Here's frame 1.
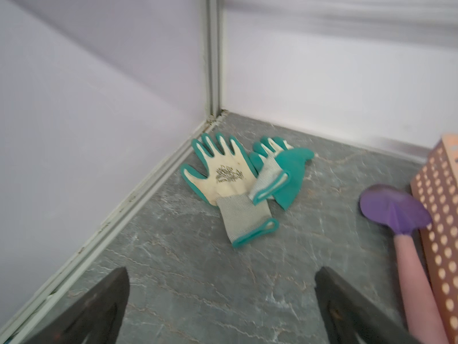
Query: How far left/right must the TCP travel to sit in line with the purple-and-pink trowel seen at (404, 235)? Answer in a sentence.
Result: I need to move sideways to line up with the purple-and-pink trowel seen at (404, 235), and the move is 222 mm to the right.
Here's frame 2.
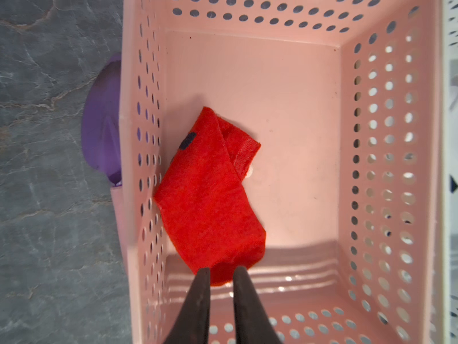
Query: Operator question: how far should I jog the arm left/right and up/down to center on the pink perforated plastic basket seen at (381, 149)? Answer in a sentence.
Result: The gripper is lined up with the pink perforated plastic basket seen at (381, 149) once it moves 147 mm to the right and 25 mm up.
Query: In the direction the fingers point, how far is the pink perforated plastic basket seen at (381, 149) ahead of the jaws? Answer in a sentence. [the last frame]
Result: In the gripper's forward direction, the gap from the tips to the pink perforated plastic basket seen at (381, 149) measures 100 mm.
